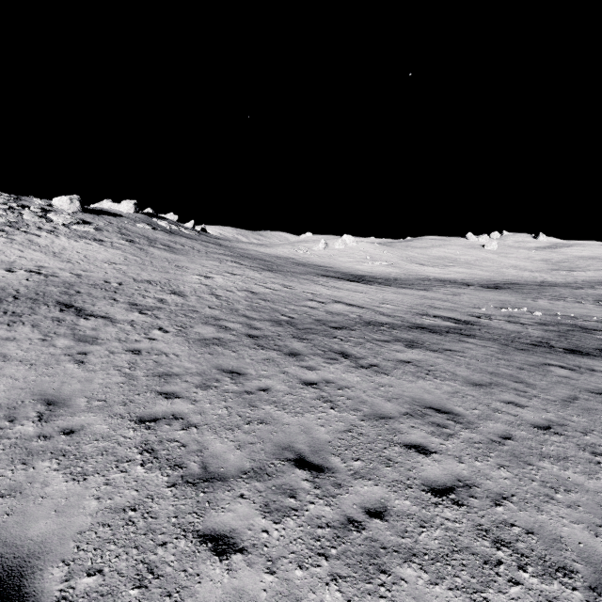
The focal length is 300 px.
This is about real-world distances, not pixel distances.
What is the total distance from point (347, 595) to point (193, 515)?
89.8 inches

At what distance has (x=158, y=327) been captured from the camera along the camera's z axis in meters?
11.9

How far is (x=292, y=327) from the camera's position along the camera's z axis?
13.5 metres

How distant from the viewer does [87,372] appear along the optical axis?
322 inches

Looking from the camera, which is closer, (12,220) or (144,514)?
(144,514)

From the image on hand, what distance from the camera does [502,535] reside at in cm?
442

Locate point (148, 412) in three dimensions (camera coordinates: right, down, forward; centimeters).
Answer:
(-337, 246, 664)

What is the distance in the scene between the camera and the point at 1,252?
21.2 metres

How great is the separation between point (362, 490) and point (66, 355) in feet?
29.9

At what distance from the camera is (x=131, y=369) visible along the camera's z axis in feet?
28.0

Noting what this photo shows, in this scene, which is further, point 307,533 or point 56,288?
point 56,288

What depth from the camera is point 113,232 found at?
115 feet

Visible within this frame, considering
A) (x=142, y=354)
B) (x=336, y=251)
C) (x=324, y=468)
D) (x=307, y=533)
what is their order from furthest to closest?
(x=336, y=251) → (x=142, y=354) → (x=324, y=468) → (x=307, y=533)

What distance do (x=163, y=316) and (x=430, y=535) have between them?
12.4 meters

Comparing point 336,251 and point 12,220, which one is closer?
point 12,220

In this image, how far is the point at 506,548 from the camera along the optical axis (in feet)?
13.9

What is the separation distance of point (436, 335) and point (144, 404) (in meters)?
12.6

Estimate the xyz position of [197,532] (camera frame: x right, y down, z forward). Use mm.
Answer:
(-1418, 3162, 4105)

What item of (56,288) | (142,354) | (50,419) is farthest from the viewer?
(56,288)

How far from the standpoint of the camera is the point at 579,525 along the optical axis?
4699 millimetres

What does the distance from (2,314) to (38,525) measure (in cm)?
1140

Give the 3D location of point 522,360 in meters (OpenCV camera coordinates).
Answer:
(8.74, 2.36, 11.88)

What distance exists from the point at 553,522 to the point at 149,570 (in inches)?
232
